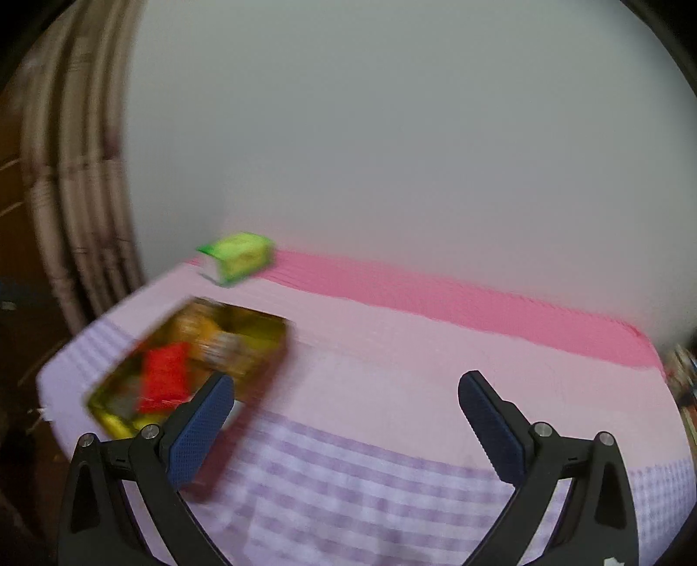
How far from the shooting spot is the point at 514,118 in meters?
0.34

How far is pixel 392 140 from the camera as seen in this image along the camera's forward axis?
0.44 m

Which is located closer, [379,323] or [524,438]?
[524,438]

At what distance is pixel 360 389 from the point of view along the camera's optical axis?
0.974 ft

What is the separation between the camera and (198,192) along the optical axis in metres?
0.62

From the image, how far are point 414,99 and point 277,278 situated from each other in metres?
0.44

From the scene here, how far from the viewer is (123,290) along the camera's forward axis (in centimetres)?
80.9

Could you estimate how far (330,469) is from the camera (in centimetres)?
20.8

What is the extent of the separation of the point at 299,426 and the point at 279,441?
0.090ft

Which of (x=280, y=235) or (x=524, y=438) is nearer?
(x=524, y=438)

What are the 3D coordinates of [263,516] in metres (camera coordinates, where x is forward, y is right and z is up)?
(0.160, -0.070, -0.184)

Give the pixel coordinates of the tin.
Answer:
(279,335)

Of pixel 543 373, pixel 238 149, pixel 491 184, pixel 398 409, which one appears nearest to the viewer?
pixel 398 409

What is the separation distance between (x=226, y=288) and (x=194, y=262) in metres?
0.18

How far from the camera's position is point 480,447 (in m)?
0.23

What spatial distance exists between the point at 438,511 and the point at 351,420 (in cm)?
13.2

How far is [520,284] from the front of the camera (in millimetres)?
491

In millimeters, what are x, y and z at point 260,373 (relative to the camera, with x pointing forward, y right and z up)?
(250, -86, -77)
